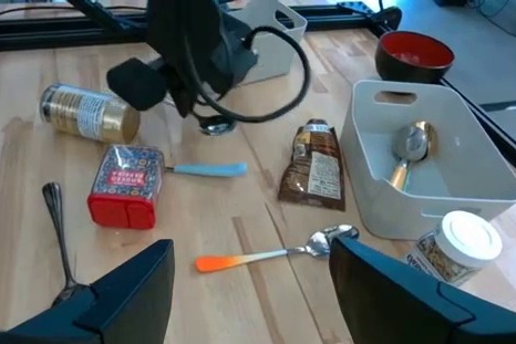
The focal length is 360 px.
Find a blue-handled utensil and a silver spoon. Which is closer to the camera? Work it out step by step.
Blue-handled utensil: at (236, 169), depth ≈ 43.2 cm
Silver spoon: at (209, 263), depth ≈ 36.0 cm
Comparison: 36.0 < 43.2
Closer: silver spoon
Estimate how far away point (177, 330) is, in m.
0.32
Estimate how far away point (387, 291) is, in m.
0.08
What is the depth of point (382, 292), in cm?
8.4
